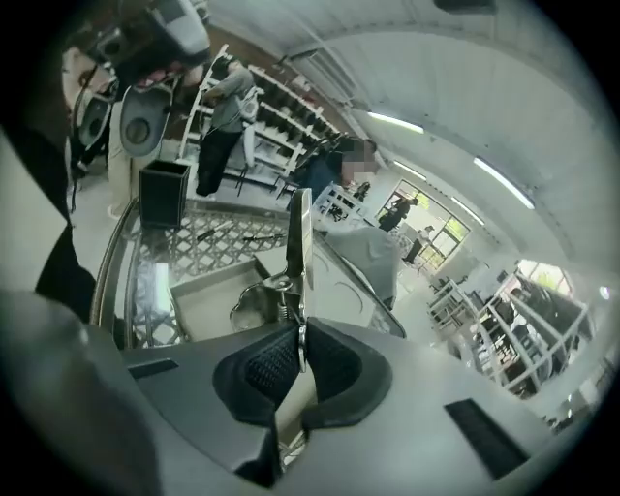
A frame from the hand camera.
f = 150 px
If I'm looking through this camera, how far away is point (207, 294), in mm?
Point (207, 294) sits about 196 mm away.
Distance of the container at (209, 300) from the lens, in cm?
Roughly 19.2 cm.
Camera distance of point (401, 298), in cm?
Estimated at 213.0 cm.
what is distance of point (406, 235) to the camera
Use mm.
Somewhere near 2795 mm.
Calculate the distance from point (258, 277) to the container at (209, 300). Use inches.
About 3.9 in apart.
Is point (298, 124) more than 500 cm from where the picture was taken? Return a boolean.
false
